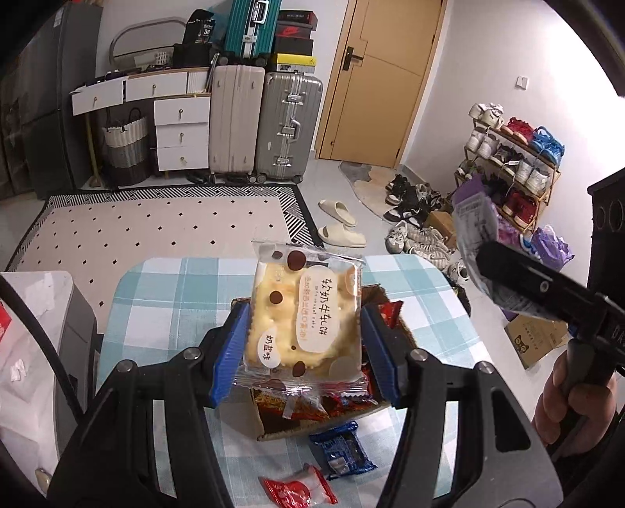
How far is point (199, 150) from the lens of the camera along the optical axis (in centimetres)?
149.8

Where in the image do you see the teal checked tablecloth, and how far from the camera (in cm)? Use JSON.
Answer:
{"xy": [164, 305], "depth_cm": 39.8}

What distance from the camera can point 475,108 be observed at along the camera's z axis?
1445 mm

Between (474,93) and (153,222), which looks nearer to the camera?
(153,222)

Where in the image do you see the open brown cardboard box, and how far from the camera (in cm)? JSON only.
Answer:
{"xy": [274, 424], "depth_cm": 29.1}

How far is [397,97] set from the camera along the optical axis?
2.130 meters

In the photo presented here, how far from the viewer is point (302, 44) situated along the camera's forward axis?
4.037ft

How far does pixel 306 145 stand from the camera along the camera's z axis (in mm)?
1675

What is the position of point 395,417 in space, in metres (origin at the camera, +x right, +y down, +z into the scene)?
(0.153, 0.294, 0.318)

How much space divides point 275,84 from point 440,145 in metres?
1.990

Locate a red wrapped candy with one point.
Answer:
(297, 489)

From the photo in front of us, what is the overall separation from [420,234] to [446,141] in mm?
1368

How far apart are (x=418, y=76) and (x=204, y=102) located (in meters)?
2.252

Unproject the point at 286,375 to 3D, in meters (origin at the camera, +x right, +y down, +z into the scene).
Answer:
(-0.010, 0.066, 0.110)

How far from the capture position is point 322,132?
2.303 metres

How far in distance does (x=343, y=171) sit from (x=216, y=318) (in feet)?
7.533

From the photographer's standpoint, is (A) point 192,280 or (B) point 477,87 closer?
(A) point 192,280

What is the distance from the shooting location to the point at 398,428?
0.989ft

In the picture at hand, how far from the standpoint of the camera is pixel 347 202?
1.957m

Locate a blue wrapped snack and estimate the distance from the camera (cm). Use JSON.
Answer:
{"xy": [344, 449], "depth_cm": 25.1}

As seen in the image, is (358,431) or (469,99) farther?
(469,99)
